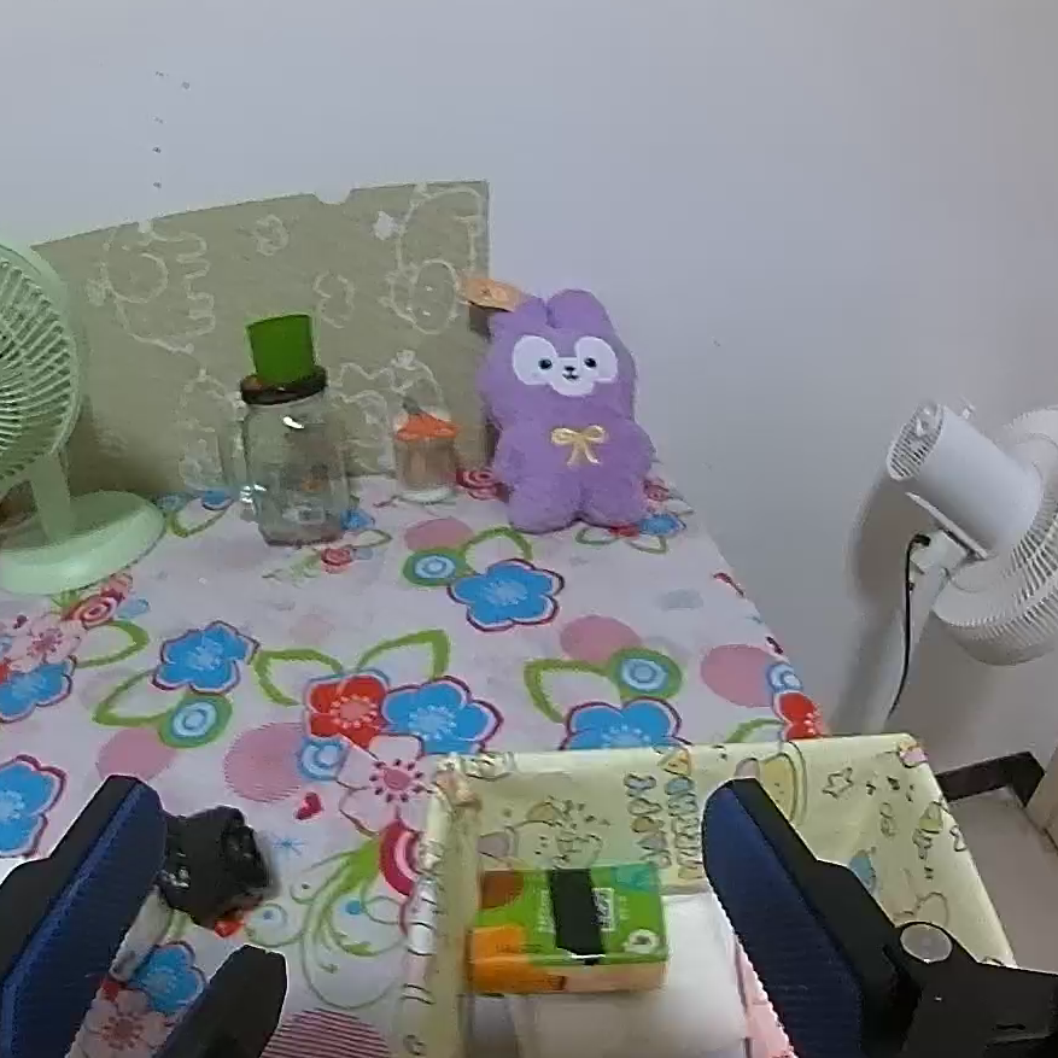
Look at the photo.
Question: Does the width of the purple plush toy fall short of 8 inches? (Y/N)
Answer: Y

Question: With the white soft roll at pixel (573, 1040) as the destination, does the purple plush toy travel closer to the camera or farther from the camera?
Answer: closer

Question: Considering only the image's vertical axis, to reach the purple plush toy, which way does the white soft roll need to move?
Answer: up

